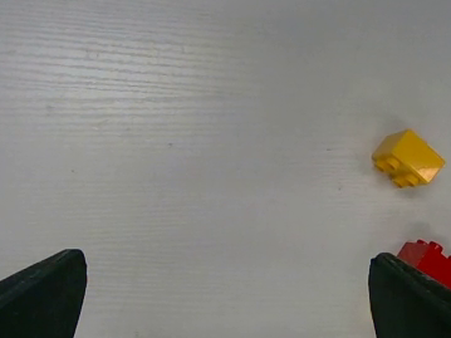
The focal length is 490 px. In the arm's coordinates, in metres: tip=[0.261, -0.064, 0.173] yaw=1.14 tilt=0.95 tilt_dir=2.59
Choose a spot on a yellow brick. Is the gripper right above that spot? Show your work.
Yellow brick: at (403, 155)
Spot straight below the gripper: (190, 247)
Error right in the image ≈ 0.124 m
Error up in the image ≈ 0.056 m
Image right, in the arm's axes = (cos(yaw), sin(yaw)) = (cos(1.14), sin(1.14)) = (0.418, 0.909)
Image up, in the arm's axes = (-sin(yaw), cos(yaw)) = (-0.909, 0.418)
Move = error right × image right + error up × image up = 0.124 × (0.418, 0.909) + 0.056 × (-0.909, 0.418) = (0.001, 0.136) m
Goal = tip + move = (0.261, -0.064) + (0.001, 0.136) = (0.262, 0.072) m
Distance to move = √(0.001² + 0.136²) = 0.136 m
Lined up (within 0.02 m)? 0.136 ≥ 0.02, so no
